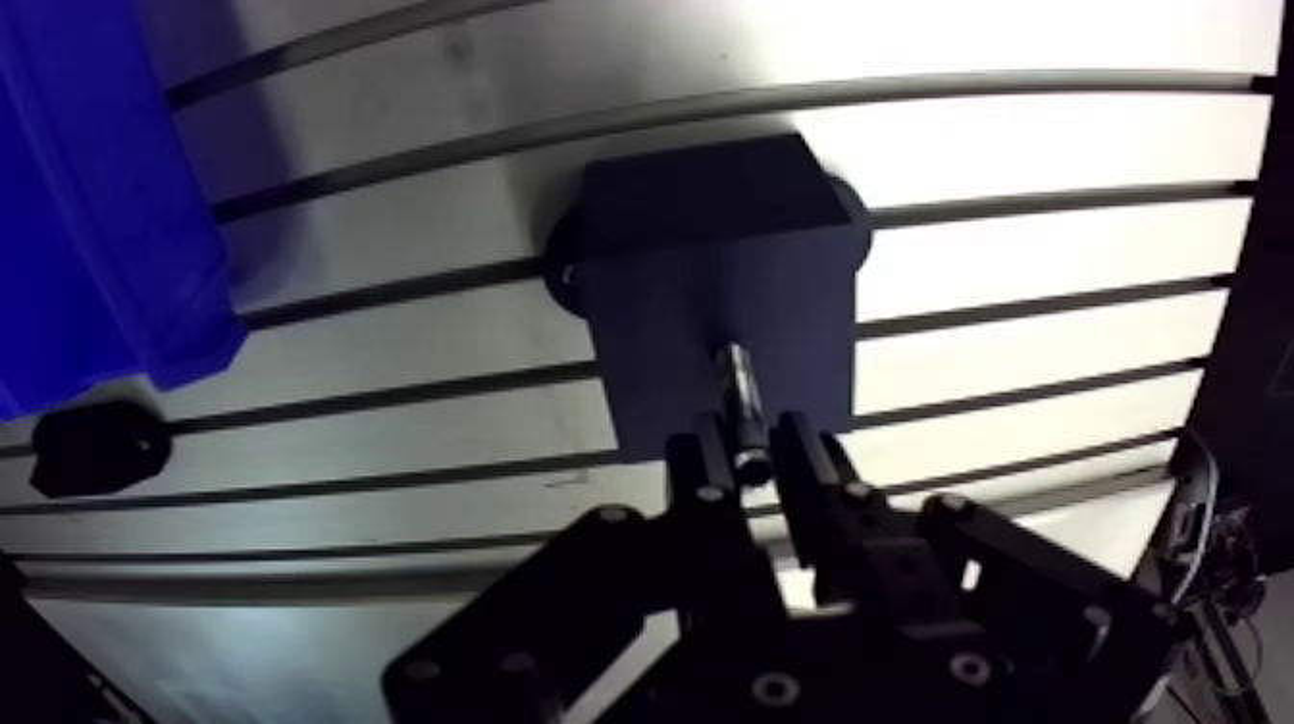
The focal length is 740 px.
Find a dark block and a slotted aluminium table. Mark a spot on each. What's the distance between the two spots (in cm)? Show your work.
Dark block: at (674, 253), depth: about 18.8 cm
Slotted aluminium table: at (1004, 145), depth: about 23.6 cm
Offset in the image plane: about 13.7 cm
Depth offset = 23.6 - 18.8 = 4.8 cm
Distance = sqrt(offset in the image plane^2 + depth offset^2) = sqrt(13.7^2 + 4.8^2) = 14.5 cm
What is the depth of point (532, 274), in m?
0.279
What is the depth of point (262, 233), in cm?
26.0
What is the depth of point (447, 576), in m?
0.385
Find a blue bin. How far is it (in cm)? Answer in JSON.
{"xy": [85, 195], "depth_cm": 17.8}
